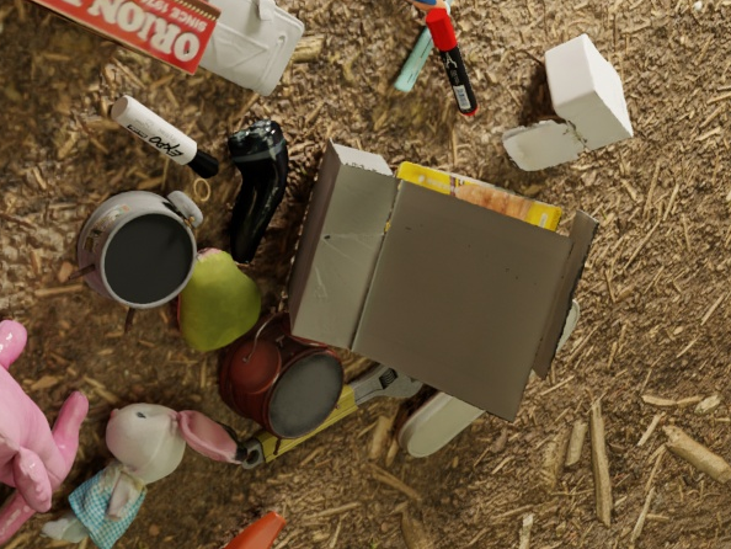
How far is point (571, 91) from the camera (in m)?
1.242
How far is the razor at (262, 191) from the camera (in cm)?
106.9
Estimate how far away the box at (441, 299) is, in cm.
99.6
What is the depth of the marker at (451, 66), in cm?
118.4
